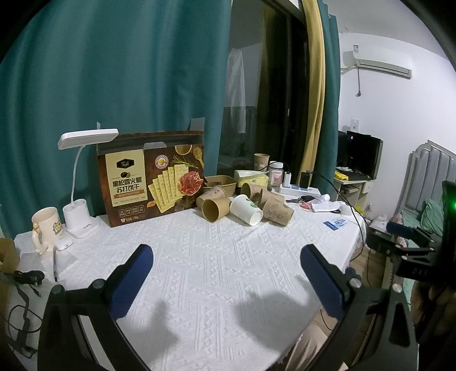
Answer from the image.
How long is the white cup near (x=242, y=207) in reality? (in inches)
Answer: 3.9
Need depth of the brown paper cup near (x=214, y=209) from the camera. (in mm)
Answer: 531
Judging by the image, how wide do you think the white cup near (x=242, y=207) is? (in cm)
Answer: 5.9
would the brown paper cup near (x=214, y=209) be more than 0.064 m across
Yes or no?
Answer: yes
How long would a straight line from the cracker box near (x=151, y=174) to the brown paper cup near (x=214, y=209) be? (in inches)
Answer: 8.5
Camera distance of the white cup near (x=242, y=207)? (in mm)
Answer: 503
